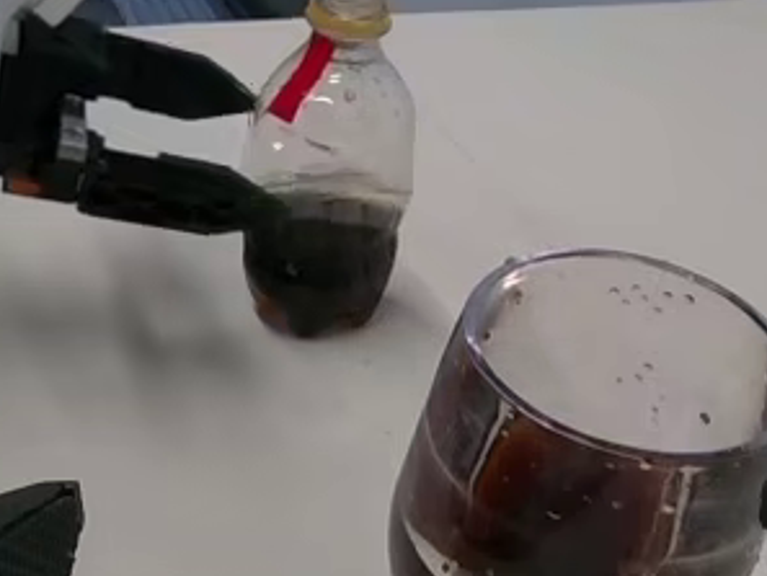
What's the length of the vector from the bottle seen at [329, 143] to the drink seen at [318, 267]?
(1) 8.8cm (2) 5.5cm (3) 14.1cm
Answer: (2) 5.5cm
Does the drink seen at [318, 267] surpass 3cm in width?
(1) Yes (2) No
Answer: (1) Yes
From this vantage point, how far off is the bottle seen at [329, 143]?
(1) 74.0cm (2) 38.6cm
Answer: (2) 38.6cm
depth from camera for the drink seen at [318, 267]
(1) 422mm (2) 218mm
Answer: (1) 422mm
